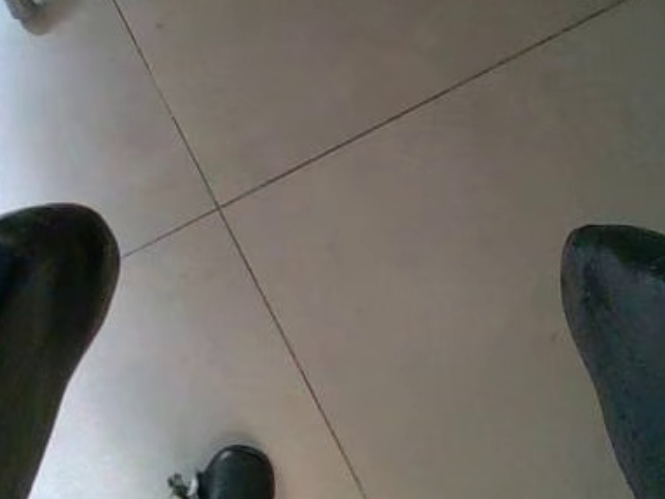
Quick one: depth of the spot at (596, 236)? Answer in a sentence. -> Measured from the camera, the spot at (596, 236) is 98 millimetres away.
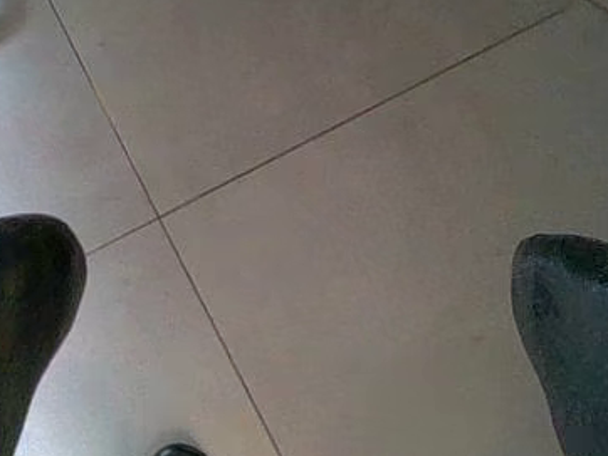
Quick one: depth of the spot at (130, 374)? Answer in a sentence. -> Measured from the camera, the spot at (130, 374) is 664 millimetres away.
